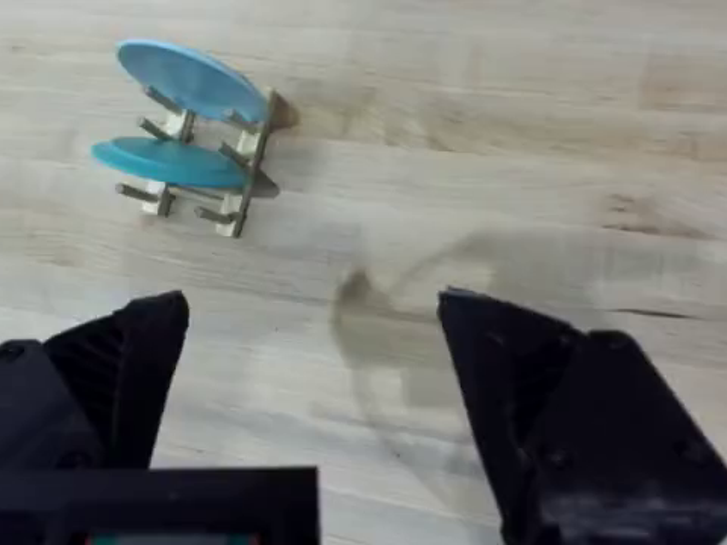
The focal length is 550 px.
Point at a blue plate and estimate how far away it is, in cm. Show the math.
Pixel: (203, 85)
Edges: (120, 47), (265, 114)
Span in the image = √((265 − 120)² + (114 − 47)²) = 160 px
Physical span ≈ 10.7 cm
Distance = focal length × physical span ÷ span in the image = 550 × 10.7 ÷ 160 = 36.8 cm
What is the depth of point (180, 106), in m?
0.447
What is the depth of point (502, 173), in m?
0.426
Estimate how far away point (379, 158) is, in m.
0.444
